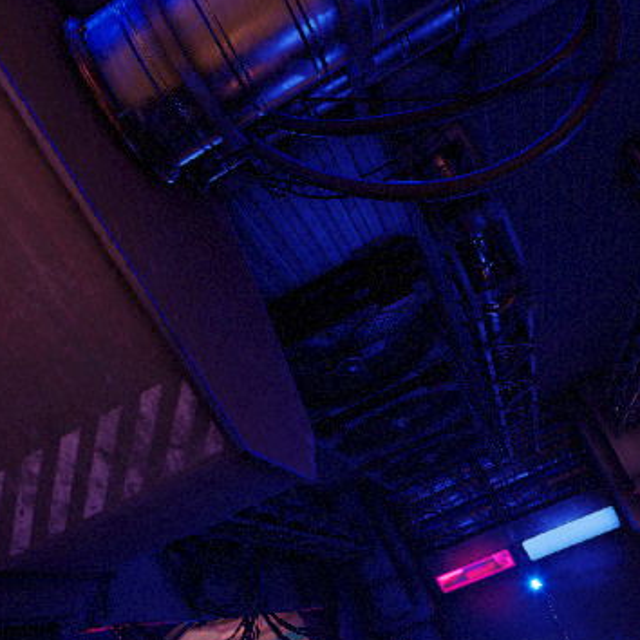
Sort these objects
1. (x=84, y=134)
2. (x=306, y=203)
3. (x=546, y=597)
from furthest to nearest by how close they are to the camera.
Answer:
(x=546, y=597) > (x=306, y=203) > (x=84, y=134)

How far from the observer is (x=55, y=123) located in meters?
4.21

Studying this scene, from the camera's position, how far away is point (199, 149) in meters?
6.17

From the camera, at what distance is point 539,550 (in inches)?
1178

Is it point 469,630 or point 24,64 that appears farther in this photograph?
point 469,630

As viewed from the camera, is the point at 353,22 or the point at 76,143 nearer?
the point at 76,143

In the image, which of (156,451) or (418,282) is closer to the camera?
(156,451)

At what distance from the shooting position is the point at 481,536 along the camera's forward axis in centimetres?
3024

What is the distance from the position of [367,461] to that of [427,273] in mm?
11231

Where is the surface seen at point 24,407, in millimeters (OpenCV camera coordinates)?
(-2479, 732, 4621)

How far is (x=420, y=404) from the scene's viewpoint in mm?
20212

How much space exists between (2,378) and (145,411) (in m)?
1.21

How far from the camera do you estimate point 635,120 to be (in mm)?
12333

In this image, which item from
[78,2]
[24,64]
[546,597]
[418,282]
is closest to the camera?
[24,64]

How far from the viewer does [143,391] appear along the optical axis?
4604 mm

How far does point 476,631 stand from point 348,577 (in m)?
6.69

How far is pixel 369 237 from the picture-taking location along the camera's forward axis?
1227 cm

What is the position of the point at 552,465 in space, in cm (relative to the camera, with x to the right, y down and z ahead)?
(1142, 726, 3013)

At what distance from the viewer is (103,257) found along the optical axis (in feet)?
14.0

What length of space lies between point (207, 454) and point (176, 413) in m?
0.45

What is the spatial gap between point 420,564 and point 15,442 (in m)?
29.4

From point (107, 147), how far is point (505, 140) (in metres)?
8.41

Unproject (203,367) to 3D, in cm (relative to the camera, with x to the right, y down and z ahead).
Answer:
(-97, 39, 468)
